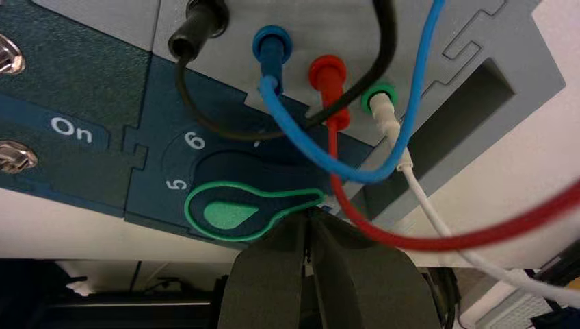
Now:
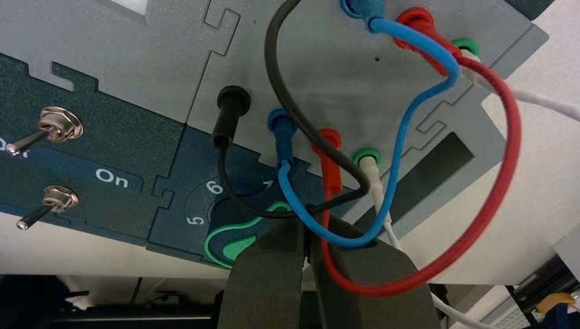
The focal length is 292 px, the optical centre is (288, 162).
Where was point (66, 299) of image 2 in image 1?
[67, 286]
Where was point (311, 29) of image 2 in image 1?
out of view
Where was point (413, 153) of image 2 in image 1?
[437, 90]
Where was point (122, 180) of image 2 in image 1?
[84, 133]
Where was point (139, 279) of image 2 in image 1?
[138, 263]
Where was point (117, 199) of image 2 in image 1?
[83, 158]
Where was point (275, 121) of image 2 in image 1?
[262, 41]
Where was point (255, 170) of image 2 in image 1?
[243, 117]
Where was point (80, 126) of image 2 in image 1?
[20, 57]
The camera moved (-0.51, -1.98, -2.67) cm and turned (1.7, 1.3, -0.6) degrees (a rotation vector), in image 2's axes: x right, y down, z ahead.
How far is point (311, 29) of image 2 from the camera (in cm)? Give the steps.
Same point in image 1: out of view, so can't triangulate
Depth by eye ≈ 10.5 cm
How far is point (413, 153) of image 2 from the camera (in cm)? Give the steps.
Same point in image 1: (437, 90)
Lens distortion: small
With the camera's turn undone = (437, 90) rotated by (-1.7, -1.3, 0.6) degrees = (428, 101)
Shift in y = 101 − 153 = -52 px
Pixels from centre = 101 − 162 = -61 px
Depth = (focal length × move down − pixels from centre × move ahead) / shift = (292 × (-1.98) − (-61) × (-2.67)) / (-52) = (-578.16 − 162.87) / (-52) = -741.03 / (-52) = 14.3 cm
